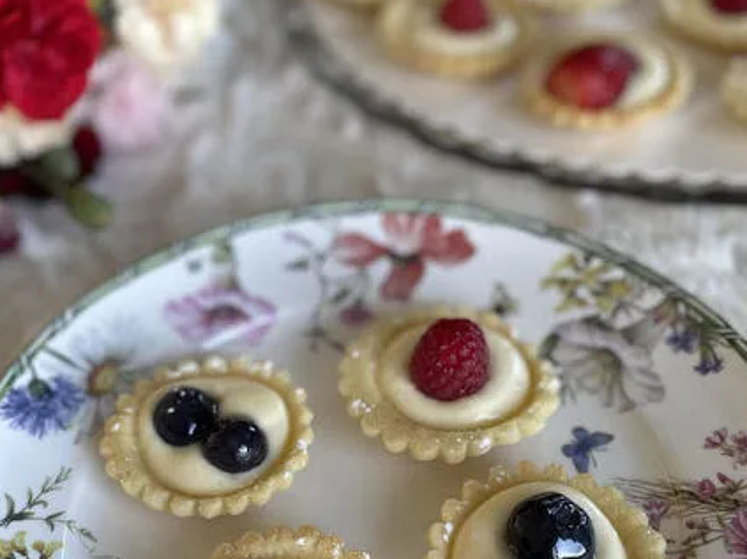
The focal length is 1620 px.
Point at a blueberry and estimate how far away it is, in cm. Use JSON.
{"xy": [551, 533], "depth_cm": 37.0}
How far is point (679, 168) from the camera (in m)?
0.488
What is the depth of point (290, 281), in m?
0.456
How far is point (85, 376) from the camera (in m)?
0.431
